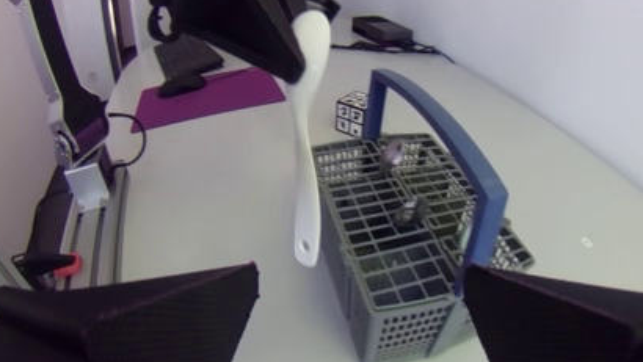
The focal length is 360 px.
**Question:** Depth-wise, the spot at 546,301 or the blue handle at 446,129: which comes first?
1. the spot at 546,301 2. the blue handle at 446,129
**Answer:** 1

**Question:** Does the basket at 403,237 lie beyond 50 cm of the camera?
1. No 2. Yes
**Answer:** 1

